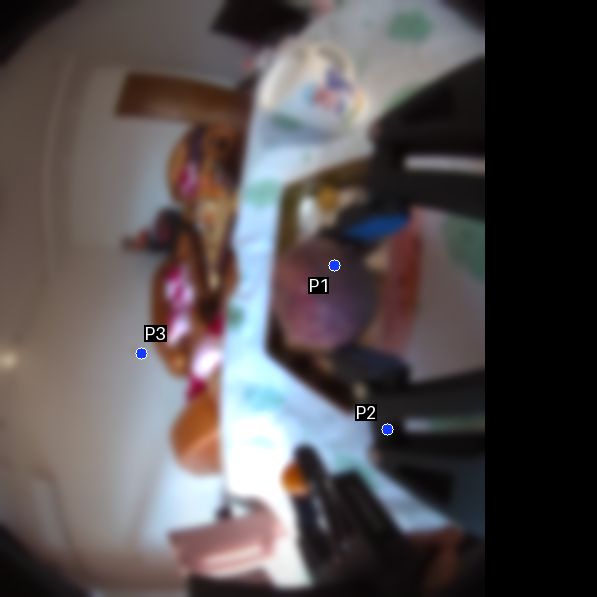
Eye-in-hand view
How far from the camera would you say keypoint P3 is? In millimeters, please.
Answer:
That's 2595 mm.
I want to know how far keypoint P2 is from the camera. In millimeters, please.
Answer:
Roughly 63 mm from the viewpoint.
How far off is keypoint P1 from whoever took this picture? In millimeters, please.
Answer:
I'd estimate 81 mm.
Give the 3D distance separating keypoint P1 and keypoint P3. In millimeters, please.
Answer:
I'd say 3023 mm.
